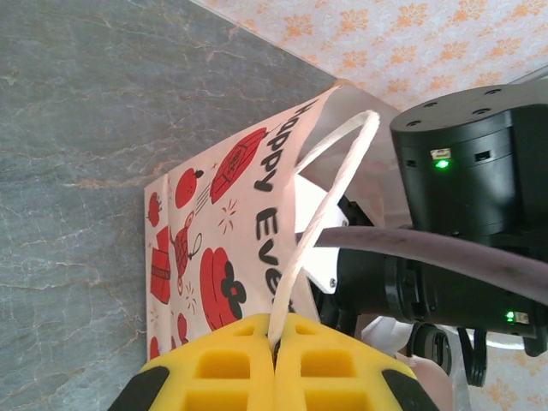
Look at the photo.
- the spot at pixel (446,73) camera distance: 703 mm.
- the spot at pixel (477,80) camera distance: 727 mm.
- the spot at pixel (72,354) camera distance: 308 mm.
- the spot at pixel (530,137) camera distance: 127 mm.
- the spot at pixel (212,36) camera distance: 505 mm.
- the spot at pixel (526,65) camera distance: 683 mm.
